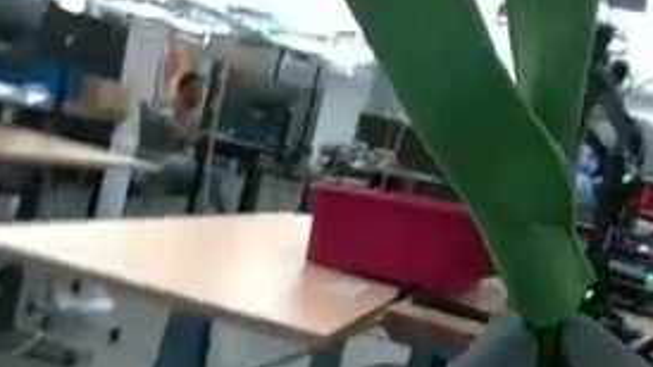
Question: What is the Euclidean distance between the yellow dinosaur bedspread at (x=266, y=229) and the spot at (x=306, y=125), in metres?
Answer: No yellow dinosaur bedspread in this image.

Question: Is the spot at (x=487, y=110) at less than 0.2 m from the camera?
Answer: Yes.

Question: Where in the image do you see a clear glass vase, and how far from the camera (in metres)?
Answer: No clear glass vase visible.

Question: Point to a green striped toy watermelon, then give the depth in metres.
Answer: Green striped toy watermelon not visible.

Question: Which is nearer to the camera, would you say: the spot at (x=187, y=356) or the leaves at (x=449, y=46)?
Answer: The leaves at (x=449, y=46).

